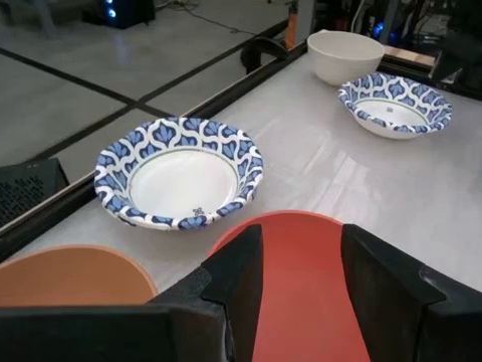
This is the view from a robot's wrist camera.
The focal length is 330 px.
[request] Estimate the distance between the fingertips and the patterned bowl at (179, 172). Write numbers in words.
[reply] Thirty-two centimetres
